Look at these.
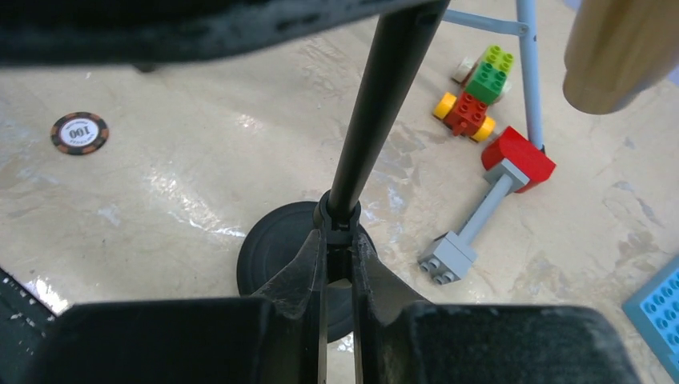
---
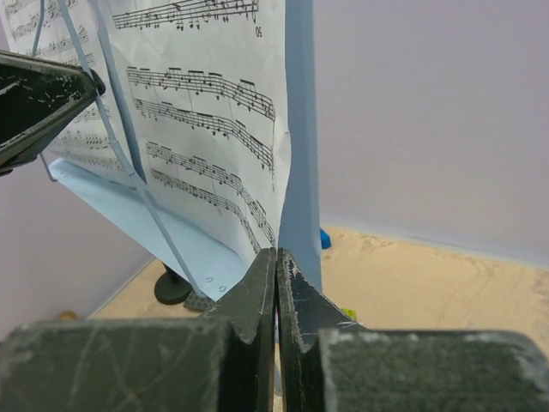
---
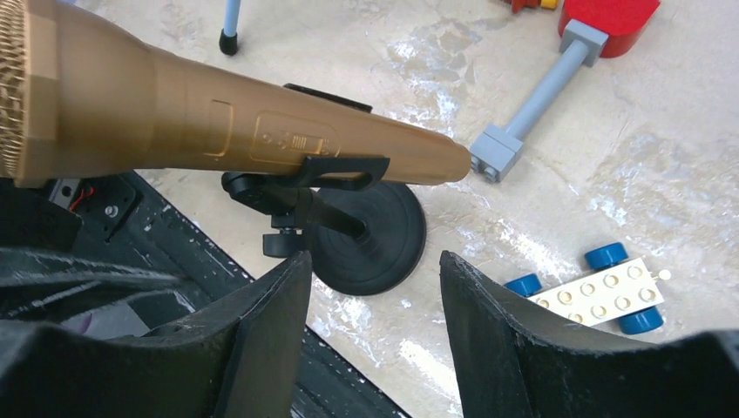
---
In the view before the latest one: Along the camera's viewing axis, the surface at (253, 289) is 102mm out.
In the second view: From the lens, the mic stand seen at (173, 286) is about 883mm away.
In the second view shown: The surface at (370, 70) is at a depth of 724mm.
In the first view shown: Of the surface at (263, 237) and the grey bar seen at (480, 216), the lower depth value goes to the surface at (263, 237).
